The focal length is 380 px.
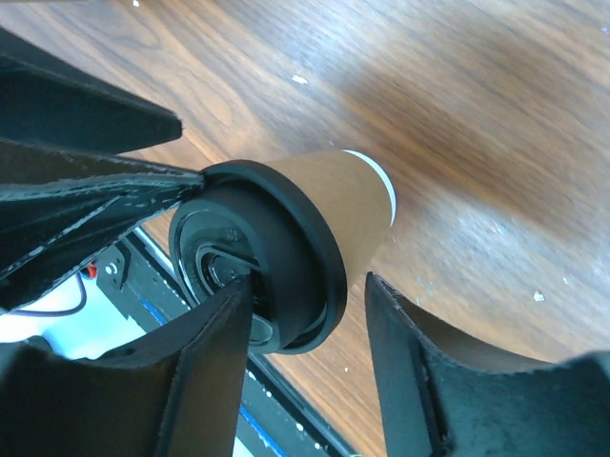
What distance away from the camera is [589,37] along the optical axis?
141 millimetres

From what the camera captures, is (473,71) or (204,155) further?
(204,155)

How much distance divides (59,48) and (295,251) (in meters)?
0.362

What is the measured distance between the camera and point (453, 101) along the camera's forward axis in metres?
0.175

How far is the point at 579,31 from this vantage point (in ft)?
0.464

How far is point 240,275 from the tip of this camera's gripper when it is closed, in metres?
0.027

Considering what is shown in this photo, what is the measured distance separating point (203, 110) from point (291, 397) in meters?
0.263

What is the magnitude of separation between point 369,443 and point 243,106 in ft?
0.921

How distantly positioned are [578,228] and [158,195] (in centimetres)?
17.9

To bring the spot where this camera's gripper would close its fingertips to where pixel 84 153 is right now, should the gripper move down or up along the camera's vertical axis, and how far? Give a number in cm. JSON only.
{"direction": "up", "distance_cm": 4.1}

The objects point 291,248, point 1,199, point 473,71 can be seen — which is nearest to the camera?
point 1,199

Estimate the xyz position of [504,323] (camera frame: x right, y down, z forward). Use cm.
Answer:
(10.5, 4.8, 20.3)

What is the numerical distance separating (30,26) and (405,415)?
463mm

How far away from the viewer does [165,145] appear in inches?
12.13

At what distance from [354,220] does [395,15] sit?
0.343ft

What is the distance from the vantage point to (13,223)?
106 millimetres

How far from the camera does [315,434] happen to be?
34.9cm

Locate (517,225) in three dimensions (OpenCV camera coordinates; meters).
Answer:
(0.099, -0.004, 0.180)

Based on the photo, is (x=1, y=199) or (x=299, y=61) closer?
(x=1, y=199)

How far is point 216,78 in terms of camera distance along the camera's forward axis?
0.251 meters

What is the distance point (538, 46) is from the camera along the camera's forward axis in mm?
150

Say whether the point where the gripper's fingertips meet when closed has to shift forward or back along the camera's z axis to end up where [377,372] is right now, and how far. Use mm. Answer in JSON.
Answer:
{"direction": "back", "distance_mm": 25}

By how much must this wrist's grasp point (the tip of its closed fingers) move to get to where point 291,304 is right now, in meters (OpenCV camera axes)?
(-0.006, 0.005, -0.024)

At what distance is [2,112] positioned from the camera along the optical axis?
11.3 cm

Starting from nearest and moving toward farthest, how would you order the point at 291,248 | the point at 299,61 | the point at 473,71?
the point at 291,248
the point at 473,71
the point at 299,61

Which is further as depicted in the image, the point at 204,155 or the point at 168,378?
the point at 204,155

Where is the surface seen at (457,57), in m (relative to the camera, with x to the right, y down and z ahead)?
(0.065, -0.080, 0.168)
